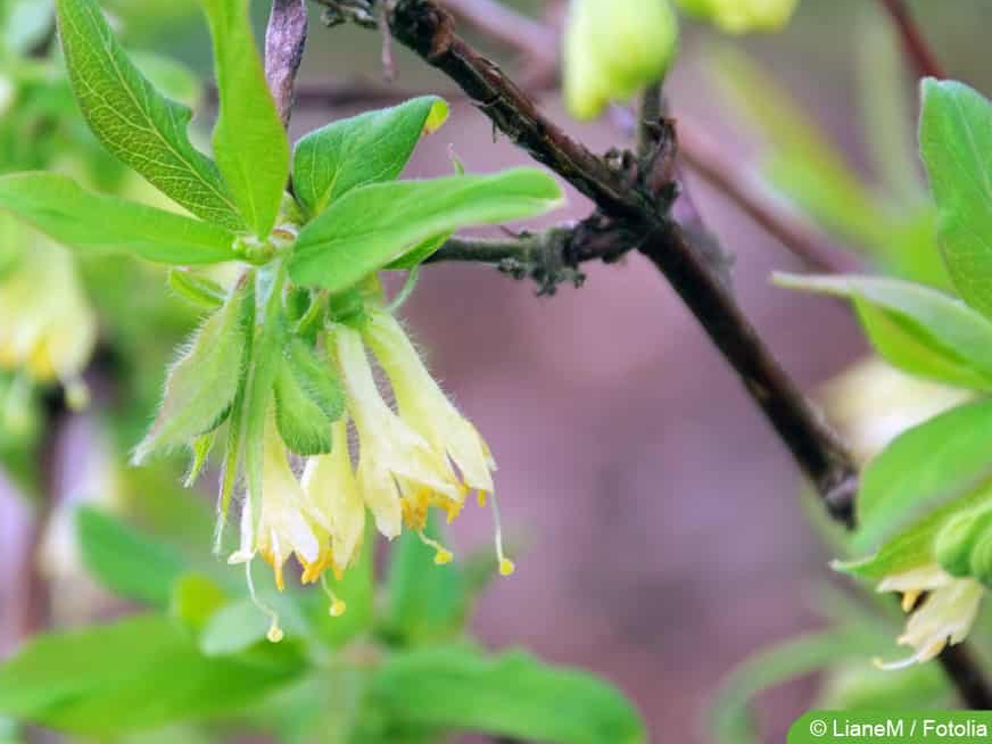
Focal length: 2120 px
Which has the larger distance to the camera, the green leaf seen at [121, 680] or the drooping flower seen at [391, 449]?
green leaf
